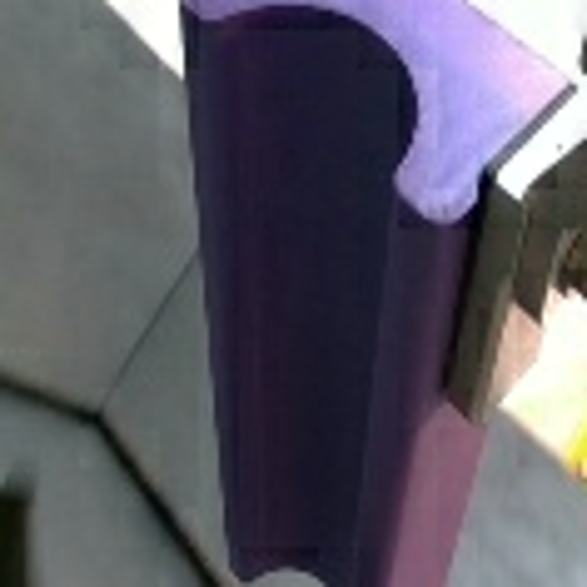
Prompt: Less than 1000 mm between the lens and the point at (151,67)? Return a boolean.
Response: true

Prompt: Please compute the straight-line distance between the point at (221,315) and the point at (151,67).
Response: 396 mm

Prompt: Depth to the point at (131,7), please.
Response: 890 mm

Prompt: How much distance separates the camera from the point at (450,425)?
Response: 151 mm

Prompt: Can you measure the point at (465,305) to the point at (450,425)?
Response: 30 mm

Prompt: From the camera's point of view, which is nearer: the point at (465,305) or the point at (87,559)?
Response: the point at (465,305)

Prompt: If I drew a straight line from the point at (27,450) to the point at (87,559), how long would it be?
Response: 64 mm

